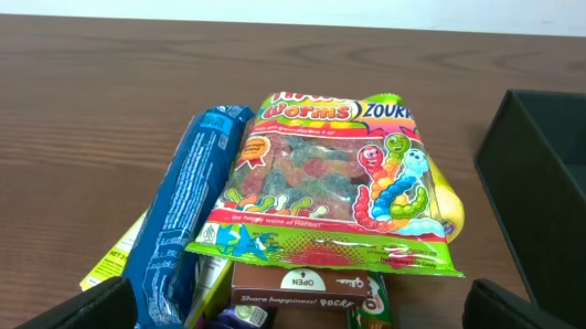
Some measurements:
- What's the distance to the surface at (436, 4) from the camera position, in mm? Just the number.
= 578
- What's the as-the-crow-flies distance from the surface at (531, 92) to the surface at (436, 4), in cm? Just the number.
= 35.6
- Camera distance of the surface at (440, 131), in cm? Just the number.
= 37.7
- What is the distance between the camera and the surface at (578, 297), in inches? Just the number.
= 7.8
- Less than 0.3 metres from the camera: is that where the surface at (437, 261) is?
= yes
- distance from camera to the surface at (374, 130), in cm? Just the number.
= 24.6
